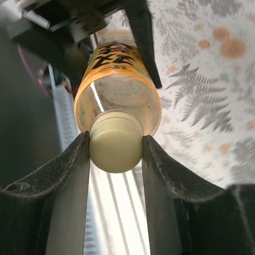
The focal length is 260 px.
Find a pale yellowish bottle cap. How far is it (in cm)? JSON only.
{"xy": [117, 147], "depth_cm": 13.5}
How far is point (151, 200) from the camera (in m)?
0.110
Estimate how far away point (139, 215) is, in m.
0.449
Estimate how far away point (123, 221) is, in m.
0.454
